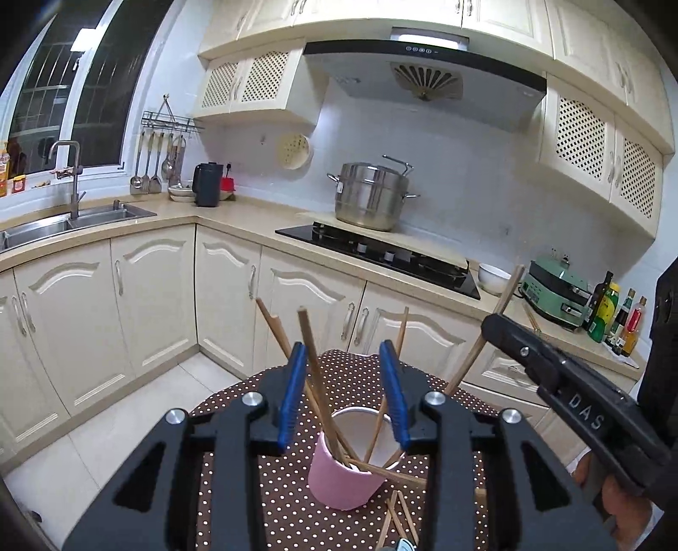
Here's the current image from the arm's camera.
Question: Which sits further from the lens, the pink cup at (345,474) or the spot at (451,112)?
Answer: The spot at (451,112) is further away.

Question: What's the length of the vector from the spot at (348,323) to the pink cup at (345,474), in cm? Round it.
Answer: Roughly 68 cm.

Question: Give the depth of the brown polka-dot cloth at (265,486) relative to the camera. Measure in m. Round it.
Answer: 0.22 m, roughly.

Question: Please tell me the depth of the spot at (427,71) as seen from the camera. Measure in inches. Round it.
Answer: About 28 in.

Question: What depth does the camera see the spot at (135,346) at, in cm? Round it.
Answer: I'd say 86 cm.

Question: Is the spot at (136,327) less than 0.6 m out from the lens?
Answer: no

